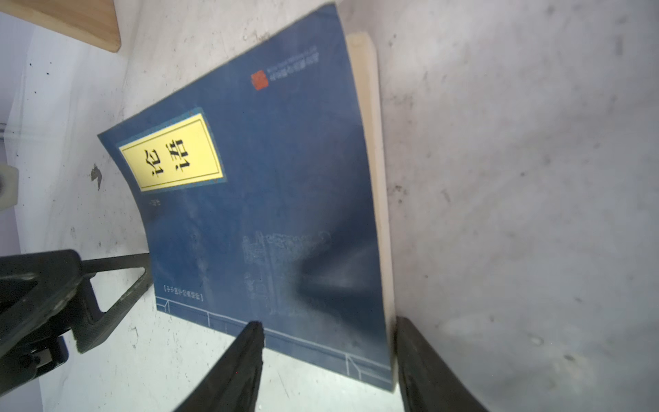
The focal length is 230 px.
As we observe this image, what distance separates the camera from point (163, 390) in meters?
0.203

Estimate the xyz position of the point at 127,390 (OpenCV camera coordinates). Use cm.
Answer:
(-20.9, 18.8, 24.4)

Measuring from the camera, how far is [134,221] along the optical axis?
216mm

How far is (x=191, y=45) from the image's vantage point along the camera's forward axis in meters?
0.149

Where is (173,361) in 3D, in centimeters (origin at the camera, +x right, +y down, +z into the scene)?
(-12.6, 12.5, 19.2)

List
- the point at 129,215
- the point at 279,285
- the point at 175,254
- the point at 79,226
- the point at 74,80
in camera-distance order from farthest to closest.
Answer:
the point at 79,226 → the point at 74,80 → the point at 129,215 → the point at 175,254 → the point at 279,285

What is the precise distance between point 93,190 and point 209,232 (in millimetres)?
241

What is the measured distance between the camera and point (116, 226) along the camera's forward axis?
0.238 metres

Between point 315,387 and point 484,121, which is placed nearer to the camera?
point 484,121

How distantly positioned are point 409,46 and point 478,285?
0.086 metres

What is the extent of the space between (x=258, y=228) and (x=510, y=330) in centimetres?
10.3

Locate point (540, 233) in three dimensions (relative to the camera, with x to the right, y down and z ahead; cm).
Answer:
(6.7, 1.0, 7.2)

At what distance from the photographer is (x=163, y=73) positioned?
6.67 inches

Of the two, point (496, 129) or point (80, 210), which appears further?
point (80, 210)

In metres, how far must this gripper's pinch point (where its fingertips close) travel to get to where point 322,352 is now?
0.017

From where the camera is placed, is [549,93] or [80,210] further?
[80,210]

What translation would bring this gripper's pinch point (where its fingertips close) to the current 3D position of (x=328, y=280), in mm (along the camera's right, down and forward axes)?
(2, -20, 1)

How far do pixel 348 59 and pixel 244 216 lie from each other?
8.0 centimetres

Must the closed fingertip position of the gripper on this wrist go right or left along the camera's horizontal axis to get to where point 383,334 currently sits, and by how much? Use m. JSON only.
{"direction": "right", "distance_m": 0.023}

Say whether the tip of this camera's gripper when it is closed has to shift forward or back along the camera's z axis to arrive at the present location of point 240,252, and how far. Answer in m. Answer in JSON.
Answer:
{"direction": "forward", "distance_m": 0.027}

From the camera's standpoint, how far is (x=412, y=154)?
90 mm

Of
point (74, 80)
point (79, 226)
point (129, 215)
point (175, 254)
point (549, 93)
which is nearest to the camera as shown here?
point (549, 93)

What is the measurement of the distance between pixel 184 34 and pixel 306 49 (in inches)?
5.13

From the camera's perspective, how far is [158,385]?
207 millimetres

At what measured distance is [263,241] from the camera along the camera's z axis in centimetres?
11.1

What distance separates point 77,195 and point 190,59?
284mm

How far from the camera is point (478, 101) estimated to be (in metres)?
0.078
